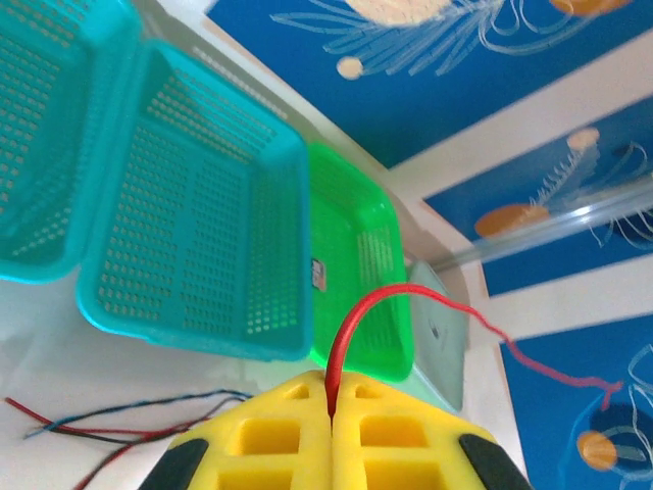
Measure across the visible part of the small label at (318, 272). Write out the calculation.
Physical span ≈ 5.3 cm
Edge pixels: (318, 260), (319, 290)
Span in the image = √((319 − 318)² + (290 − 260)²) = 30 px
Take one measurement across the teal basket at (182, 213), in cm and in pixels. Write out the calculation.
Physical span ≈ 33.0 cm
Edge pixels: (34, 136), (308, 240)
Span in the image = √((308 − 34)² + (240 − 136)²) = 293 px
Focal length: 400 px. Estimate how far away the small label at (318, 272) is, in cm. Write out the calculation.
Distance = focal length × physical span ÷ span in the image = 400 × 5.3 ÷ 30 = 70.7 cm
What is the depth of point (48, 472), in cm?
33.9
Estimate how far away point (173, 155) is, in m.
0.55
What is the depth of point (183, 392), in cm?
45.1
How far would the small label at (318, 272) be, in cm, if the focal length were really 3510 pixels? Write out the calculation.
Distance = focal length × physical span ÷ span in the image = 3510 × 5.3 ÷ 30 = 620.1 cm
